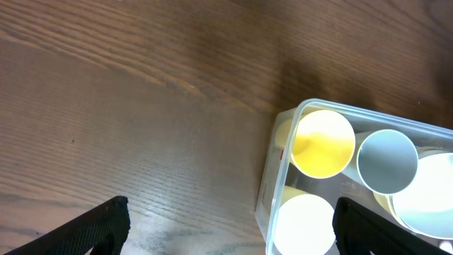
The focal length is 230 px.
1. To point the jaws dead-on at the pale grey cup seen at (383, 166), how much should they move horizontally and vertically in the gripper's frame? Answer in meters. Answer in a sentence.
It's 0.201 m right and 0.103 m down in the gripper's frame.
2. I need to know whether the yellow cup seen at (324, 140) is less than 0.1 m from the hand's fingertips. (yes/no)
no
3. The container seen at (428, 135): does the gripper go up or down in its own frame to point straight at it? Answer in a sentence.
In the gripper's frame, the vertical direction toward the container seen at (428, 135) is down.
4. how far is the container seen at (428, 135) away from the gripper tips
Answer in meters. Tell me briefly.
About 0.300 m from the container seen at (428, 135).
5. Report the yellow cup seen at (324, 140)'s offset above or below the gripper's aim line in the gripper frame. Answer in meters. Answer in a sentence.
The gripper's vertical error to the yellow cup seen at (324, 140), expressed in its own frame, is 0.076 m down.
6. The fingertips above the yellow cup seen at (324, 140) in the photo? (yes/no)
No.
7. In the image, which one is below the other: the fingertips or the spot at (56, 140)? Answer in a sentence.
The fingertips appear below the spot at (56, 140) in the image.
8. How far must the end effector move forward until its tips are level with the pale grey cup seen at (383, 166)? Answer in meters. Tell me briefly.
Estimated 0.173 m.
